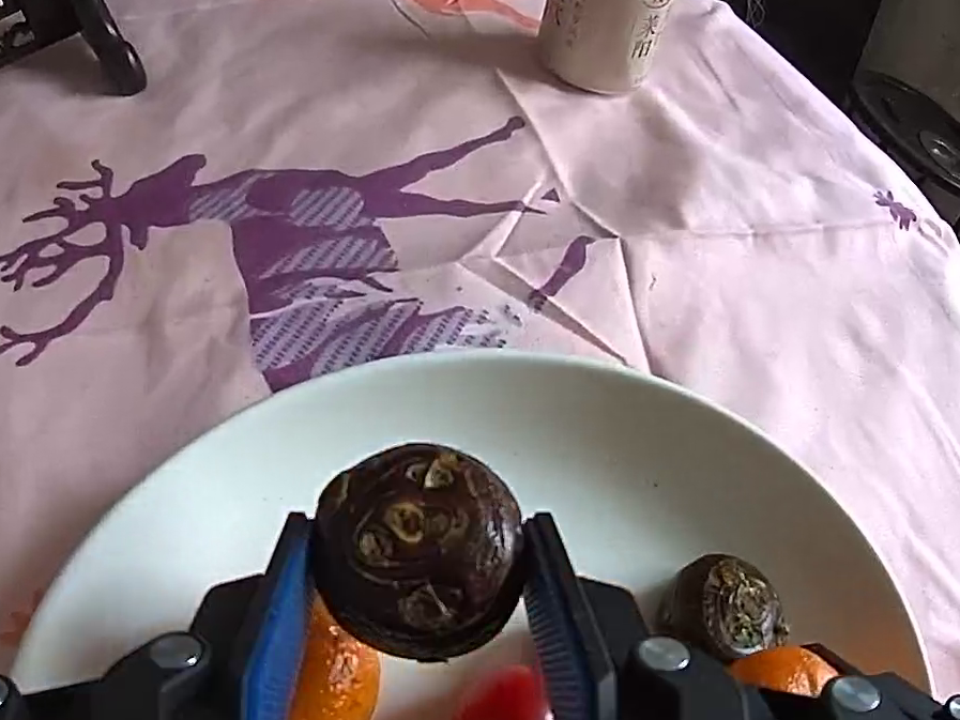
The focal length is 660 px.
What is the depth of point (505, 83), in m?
0.314
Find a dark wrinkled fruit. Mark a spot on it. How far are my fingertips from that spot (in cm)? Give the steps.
Where the fingertips would meet: at (415, 533), depth: about 13.1 cm
Dark wrinkled fruit: at (418, 534), depth: about 10.7 cm
Ahead = object depth - fingertip depth = 10.7 - 13.1 = -2.4 cm
Right of the fingertips: about 0.1 cm
Down from the fingertips: about -0.6 cm
Straight-line distance = sqrt(ahead^2 + right^2 + down^2) = sqrt((-2.4)^2 + 0.1^2 + (-0.6)^2) = 2.5 cm
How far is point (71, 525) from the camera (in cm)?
17.2
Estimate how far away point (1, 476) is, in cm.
17.7
